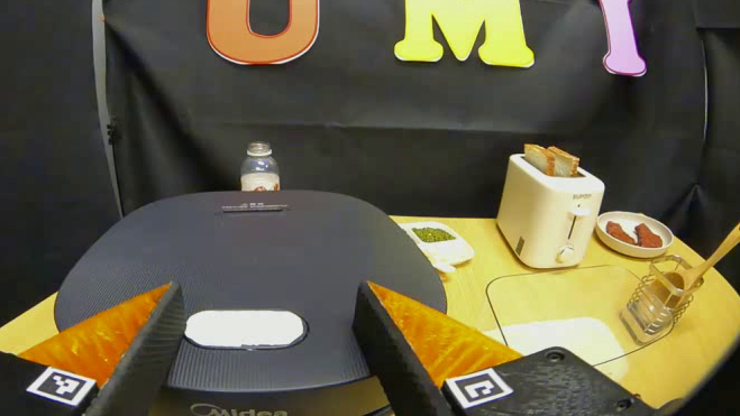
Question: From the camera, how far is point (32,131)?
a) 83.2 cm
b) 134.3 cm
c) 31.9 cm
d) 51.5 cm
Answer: d

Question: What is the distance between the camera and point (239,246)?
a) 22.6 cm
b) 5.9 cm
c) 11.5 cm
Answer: a

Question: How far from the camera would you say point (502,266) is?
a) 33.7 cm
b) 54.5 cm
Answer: b

